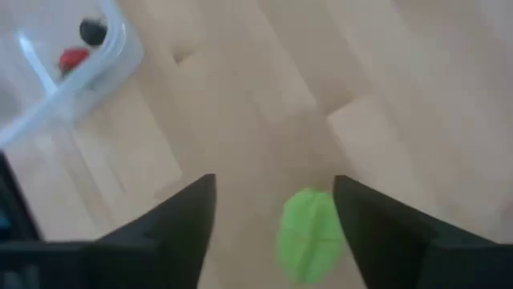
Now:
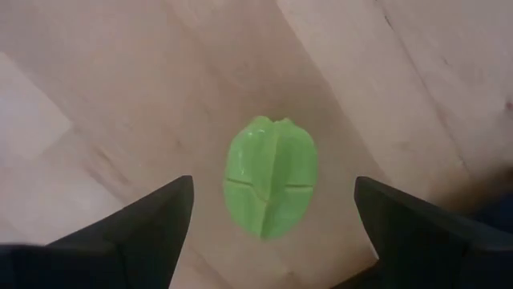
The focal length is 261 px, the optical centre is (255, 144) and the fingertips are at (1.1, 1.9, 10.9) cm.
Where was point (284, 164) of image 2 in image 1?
[320, 223]
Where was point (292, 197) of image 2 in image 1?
[324, 248]
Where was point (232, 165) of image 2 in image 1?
[285, 218]
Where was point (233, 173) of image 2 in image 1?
[285, 224]
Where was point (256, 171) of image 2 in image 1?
[300, 224]
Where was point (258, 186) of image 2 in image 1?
[301, 235]
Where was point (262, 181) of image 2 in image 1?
[304, 232]
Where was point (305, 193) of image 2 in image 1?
[334, 247]
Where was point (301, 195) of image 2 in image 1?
[331, 248]
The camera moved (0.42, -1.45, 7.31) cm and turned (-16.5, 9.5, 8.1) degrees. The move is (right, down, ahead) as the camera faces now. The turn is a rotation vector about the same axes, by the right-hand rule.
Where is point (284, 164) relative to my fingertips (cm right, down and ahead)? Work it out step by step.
Same point in image 1: (320, 223)
Lens distortion: small
With the camera's turn undone = (320, 223) rotated by (16.5, -9.5, -8.1) degrees = (278, 138)
Parallax in y = 138 − 164 = -26 px
Pixels from centre = 138 − 144 = -6 px
Depth = (focal length × move down − pixels from centre × move ahead) / parallax = (261 × (-1.45) − (-6) × 7.31) / (-26) = (-378.45 − (-43.86)) / (-26) = -334.59 / (-26) = 12.9 cm
Right of the camera = (x − centre x) × depth / focal length = (284 − 255) × 12.9 / 261 = 1.4 cm
Down from the camera = (y − centre y) × depth / focal length = (164 − 144) × 12.9 / 261 = 1.0 cm
Offset = (right, down, depth) − fingertips = (1.4, 1.0, 12.9) − (1.1, 1.9, 10.9) = (0.3, -0.9, 2.0) cm
Would the fingertips close on that exact spot? no
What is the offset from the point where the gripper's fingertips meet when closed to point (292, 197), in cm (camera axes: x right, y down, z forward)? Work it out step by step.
Same point in image 1: (324, 248)
Lens distortion: small
With the camera's turn undone = (324, 248) rotated by (16.5, -9.5, -8.1) degrees = (284, 159)
Parallax in y = 159 − 197 = -38 px
Pixels from centre = 159 − 144 = 15 px
Depth = (focal length × move down − pixels from centre × move ahead) / parallax = (261 × (-1.45) − 15 × 7.31) / (-38) = (-378.45 − 109.65) / (-38) = -488.1 / (-38) = 12.8 cm
Right of the camera = (x − centre x) × depth / focal length = (292 − 255) × 12.8 / 261 = 1.8 cm
Down from the camera = (y − centre y) × depth / focal length = (197 − 144) × 12.8 / 261 = 2.6 cm
Offset = (right, down, depth) − fingertips = (1.8, 2.6, 12.8) − (1.1, 1.9, 10.9) = (0.7, 0.7, 1.9) cm
Would the fingertips close on that exact spot? no
